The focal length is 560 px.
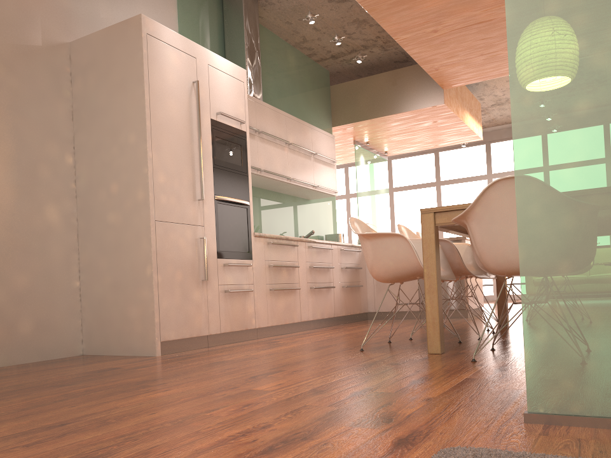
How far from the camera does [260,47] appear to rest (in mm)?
6487

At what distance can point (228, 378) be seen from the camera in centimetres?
252

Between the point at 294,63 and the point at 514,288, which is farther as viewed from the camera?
the point at 514,288

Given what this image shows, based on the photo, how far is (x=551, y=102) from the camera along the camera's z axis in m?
1.52

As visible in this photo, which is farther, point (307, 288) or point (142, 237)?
point (307, 288)

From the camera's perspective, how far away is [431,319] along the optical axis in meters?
3.08

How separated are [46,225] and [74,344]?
2.81ft

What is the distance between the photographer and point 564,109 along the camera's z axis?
150 cm

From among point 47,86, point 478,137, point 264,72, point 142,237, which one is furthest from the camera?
point 478,137

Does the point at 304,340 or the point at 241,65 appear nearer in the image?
the point at 304,340

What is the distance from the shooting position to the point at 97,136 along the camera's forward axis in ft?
13.2

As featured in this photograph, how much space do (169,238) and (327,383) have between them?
1.99 meters

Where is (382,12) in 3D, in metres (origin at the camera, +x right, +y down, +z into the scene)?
(0.68, -1.89, 5.13)

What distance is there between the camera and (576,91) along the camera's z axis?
1.49 metres

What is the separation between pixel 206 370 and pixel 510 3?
2.11 meters

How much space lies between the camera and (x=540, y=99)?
153 cm

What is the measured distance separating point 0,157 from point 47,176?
0.34 metres

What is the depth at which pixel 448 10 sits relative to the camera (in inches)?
203

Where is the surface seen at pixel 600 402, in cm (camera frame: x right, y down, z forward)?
(75, 44, 139)

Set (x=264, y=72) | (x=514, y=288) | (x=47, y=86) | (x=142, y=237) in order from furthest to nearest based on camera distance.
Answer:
(x=514, y=288)
(x=264, y=72)
(x=47, y=86)
(x=142, y=237)

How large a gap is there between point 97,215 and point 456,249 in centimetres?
250

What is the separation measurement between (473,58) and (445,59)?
306 millimetres

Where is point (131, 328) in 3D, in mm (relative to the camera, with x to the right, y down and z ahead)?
(-1180, 671, 3750)
